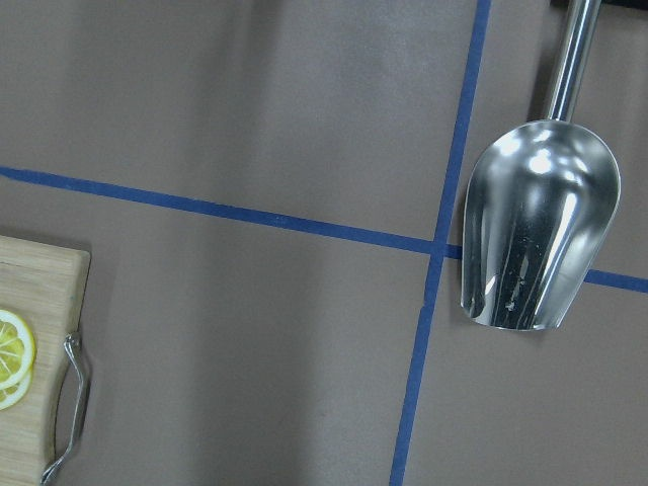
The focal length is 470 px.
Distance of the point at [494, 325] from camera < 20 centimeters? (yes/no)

no

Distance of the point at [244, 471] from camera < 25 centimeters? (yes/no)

no

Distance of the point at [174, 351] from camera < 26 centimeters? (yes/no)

no

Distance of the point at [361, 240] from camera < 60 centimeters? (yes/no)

yes

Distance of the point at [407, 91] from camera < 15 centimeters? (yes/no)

no

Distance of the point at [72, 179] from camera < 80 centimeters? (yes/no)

yes

